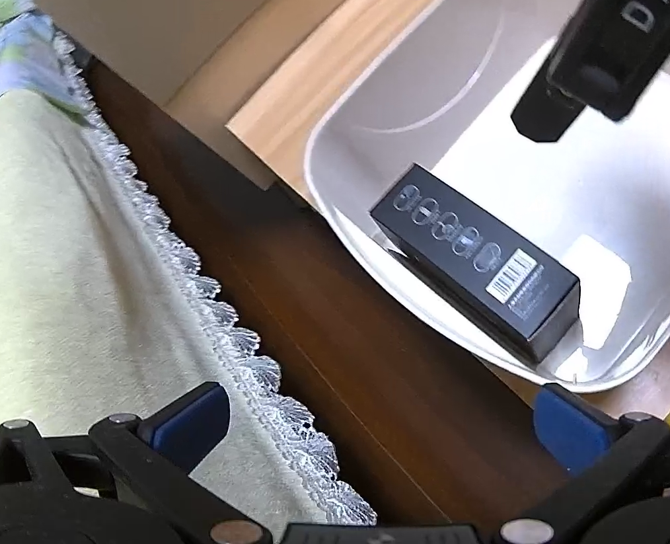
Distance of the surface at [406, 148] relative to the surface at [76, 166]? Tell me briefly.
Around 41.7 cm.
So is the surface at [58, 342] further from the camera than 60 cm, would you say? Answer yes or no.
no
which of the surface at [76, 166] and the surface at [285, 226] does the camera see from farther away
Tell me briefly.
Probably the surface at [285, 226].
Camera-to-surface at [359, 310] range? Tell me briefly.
64.2 cm or so.
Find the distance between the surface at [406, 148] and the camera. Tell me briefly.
Roughly 34.3 cm.
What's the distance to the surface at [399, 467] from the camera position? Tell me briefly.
54.0 cm from the camera.
